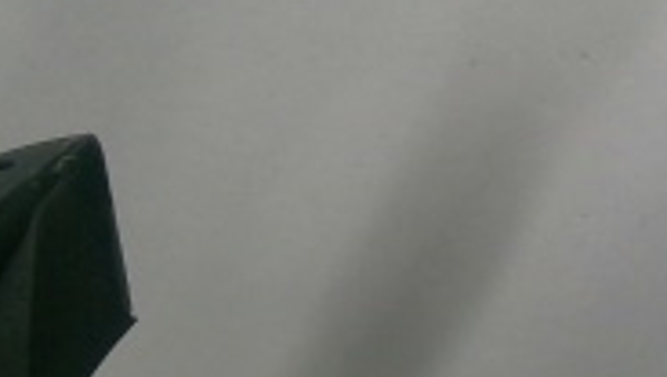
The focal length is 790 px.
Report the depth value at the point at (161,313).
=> From the lens, the point at (161,313) is about 17.0 cm away.
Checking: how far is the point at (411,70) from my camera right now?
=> From where the picture was taken, the point at (411,70) is about 16.2 cm away.
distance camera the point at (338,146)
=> The point at (338,146) is at a depth of 16.4 cm.
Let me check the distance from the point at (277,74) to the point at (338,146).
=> Measured point to point, the point at (277,74) and the point at (338,146) are 1.9 cm apart.
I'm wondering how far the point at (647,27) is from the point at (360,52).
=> The distance of the point at (360,52) from the point at (647,27) is about 6.0 cm.
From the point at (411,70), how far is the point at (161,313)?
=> Straight-line distance, the point at (411,70) to the point at (161,313): 7.2 cm.
